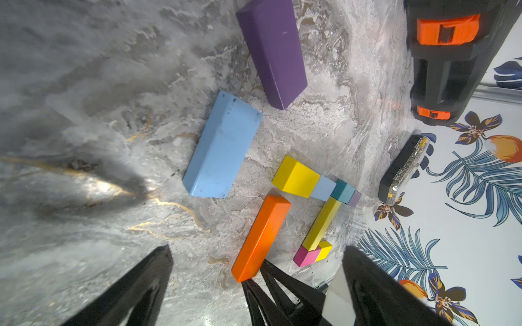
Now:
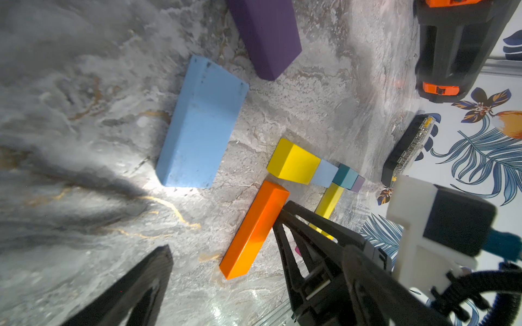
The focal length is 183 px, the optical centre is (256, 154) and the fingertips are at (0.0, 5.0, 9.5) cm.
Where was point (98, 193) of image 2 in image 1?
[137, 198]
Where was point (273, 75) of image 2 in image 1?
[282, 105]
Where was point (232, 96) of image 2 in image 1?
[249, 123]
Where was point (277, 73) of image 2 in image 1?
[286, 104]
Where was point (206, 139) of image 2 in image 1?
[227, 157]
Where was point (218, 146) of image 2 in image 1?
[235, 163]
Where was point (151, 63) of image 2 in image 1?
[189, 97]
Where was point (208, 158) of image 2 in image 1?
[226, 172]
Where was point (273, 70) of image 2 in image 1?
[283, 101]
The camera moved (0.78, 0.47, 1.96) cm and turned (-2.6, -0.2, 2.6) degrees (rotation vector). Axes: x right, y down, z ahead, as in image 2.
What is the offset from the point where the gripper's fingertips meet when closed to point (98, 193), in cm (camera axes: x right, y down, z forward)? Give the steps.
In image 1: (137, 198)
Lens distortion: small
With the camera's turn undone = (137, 198) rotated by (2.6, 0.2, -2.6) degrees = (141, 194)
Parallax in x = 141 - 98 = 43 px
Pixels from centre = 141 - 256 = -115 px
Depth = (focal length * move right - pixels from centre * move ahead) / parallax = (183 * 0.78 - (-115) * 1.96) / 43 = (142.74 - (-225.4)) / 43 = 368.14 / 43 = 8.6 cm
Right of the camera: about -7.5 cm
Down from the camera: about 1.7 cm
From the fingertips = (right, down, depth) - fingertips = (-7.5, 1.7, 8.6) - (0.0, 5.0, 9.5) = (-7.5, -3.3, -0.9) cm
Would the fingertips close on that exact spot? no
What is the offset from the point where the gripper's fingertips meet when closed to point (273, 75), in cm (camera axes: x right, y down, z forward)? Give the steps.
In image 1: (282, 105)
Lens distortion: small
With the camera's turn undone = (282, 105) rotated by (2.6, 0.2, -2.6) degrees = (281, 95)
Parallax in y = 95 - 75 = 20 px
Pixels from centre = 95 - 154 = -59 px
Depth = (focal length * move down - pixels from centre * move ahead) / parallax = (183 * 0.47 - (-59) * 1.96) / 20 = (86.01 - (-115.64)) / 20 = 201.65 / 20 = 10.1 cm
Right of the camera: about 0.9 cm
Down from the camera: about -4.1 cm
From the fingertips = (right, down, depth) - fingertips = (0.9, -4.1, 10.1) - (0.0, 5.0, 9.5) = (0.9, -9.1, 0.6) cm
Would the fingertips close on that exact spot? no
